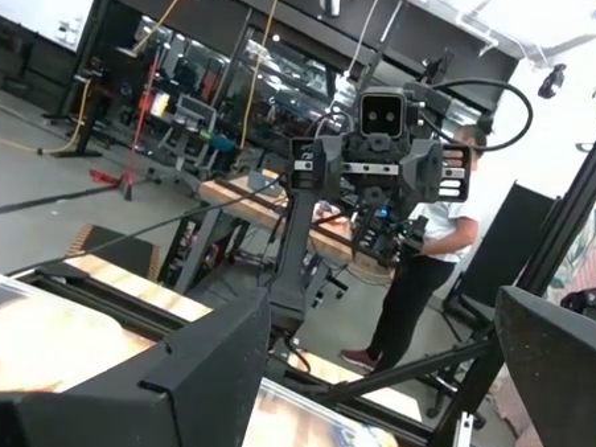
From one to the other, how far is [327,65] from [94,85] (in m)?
2.26

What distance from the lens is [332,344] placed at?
2.98 m

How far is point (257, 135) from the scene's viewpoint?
4570 millimetres

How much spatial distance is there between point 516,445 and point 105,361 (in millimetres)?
3219

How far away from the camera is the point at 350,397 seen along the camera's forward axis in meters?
0.72

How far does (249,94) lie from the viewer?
4523 mm

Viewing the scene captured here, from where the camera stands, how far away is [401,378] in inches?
28.47

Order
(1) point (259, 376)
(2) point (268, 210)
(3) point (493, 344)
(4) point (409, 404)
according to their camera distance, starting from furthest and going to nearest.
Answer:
(2) point (268, 210) → (4) point (409, 404) → (3) point (493, 344) → (1) point (259, 376)

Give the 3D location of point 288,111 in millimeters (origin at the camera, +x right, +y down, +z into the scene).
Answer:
(-85, -1182, 4596)

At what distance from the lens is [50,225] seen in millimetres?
2821

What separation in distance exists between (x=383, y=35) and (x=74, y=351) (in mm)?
4876

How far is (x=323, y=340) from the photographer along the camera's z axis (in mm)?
2968

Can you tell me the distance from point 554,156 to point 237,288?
3.87 meters

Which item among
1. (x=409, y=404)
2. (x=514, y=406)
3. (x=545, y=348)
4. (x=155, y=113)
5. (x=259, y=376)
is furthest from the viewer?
(x=155, y=113)

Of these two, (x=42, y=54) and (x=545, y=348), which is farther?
(x=42, y=54)

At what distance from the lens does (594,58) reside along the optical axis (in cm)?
427.3

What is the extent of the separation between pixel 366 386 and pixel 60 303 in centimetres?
48.0

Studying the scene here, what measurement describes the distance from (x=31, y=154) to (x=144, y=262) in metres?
1.81

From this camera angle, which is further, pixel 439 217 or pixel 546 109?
pixel 546 109

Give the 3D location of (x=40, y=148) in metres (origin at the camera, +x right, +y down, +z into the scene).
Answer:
(-2.291, -0.667, 4.085)

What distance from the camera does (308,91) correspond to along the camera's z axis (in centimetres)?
459.0

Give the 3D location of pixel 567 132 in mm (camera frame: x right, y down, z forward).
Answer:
(2984, -1008, 4441)

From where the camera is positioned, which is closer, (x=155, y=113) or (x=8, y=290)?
(x=8, y=290)
